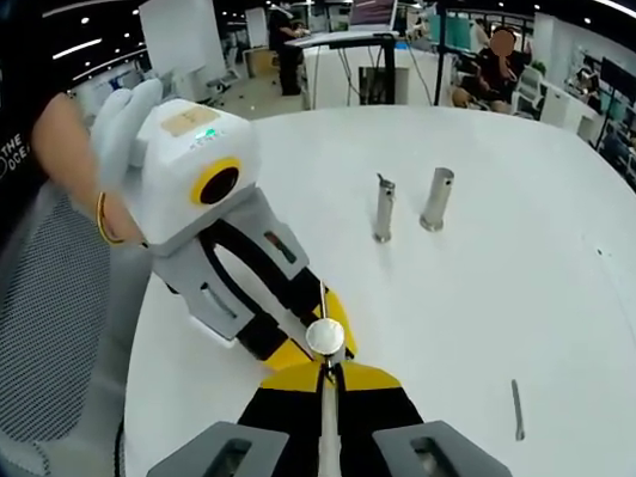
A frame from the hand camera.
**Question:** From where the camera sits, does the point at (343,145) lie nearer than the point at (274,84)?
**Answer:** yes

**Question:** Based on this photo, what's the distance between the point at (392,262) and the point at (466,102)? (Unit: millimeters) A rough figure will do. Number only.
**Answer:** 2134

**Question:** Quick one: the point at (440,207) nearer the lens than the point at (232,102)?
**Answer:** yes

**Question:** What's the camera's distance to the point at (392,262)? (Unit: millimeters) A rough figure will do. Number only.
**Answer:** 220

